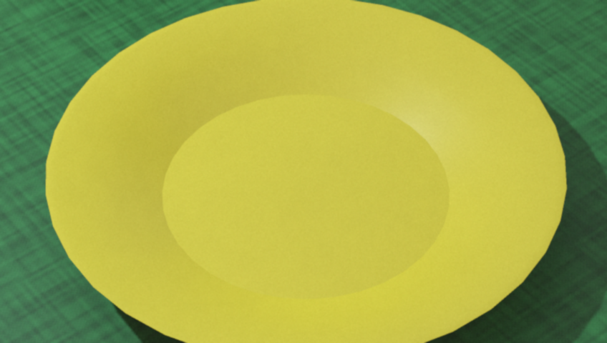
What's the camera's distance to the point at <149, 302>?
48 centimetres
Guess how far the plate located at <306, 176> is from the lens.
54 centimetres
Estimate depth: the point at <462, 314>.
47 centimetres
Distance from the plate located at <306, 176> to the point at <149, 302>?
8 centimetres
